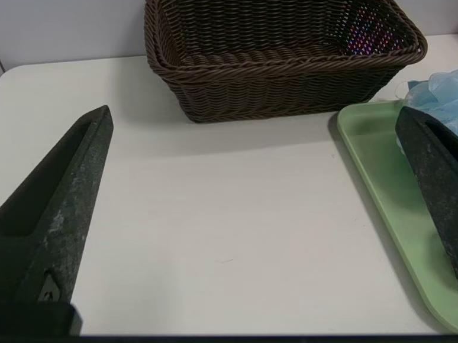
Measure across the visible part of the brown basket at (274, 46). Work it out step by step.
Actual size ≈ 29.1 cm
Edge pixels: (146, 54), (422, 35)
Apparent size = √((422 - 146)² + (54 - 35)²) = 277 px
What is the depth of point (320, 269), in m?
0.324
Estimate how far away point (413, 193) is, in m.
0.375
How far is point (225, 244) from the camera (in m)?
0.342
